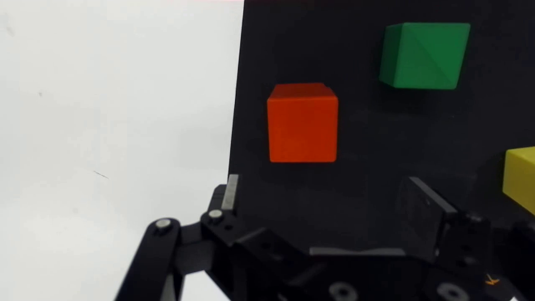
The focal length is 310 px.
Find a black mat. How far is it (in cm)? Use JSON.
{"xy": [363, 138], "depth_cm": 32.9}
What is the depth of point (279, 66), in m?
0.312
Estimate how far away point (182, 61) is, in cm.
32.5
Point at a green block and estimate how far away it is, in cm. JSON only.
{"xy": [430, 56], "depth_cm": 23.9}
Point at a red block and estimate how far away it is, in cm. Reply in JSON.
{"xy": [302, 129], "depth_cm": 22.0}
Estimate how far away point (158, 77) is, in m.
0.334
